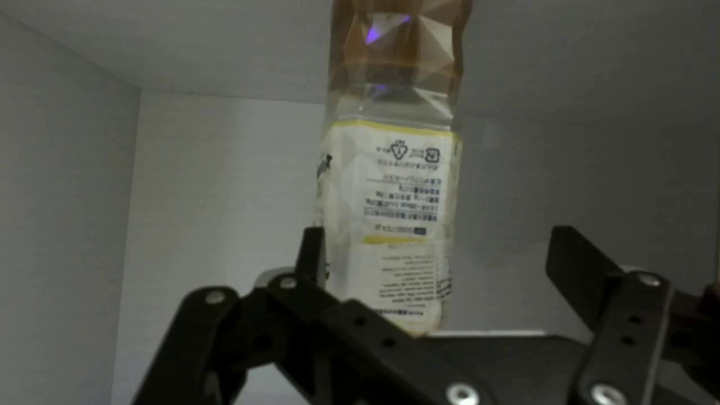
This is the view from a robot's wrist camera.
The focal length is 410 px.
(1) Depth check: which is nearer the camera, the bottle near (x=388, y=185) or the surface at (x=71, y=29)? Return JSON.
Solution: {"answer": "bottle near (x=388, y=185)"}
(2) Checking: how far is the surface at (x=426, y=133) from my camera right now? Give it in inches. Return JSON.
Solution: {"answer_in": 7}
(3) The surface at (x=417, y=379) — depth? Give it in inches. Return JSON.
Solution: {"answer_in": 3}
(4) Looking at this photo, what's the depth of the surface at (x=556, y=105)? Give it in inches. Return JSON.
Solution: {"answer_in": 16}
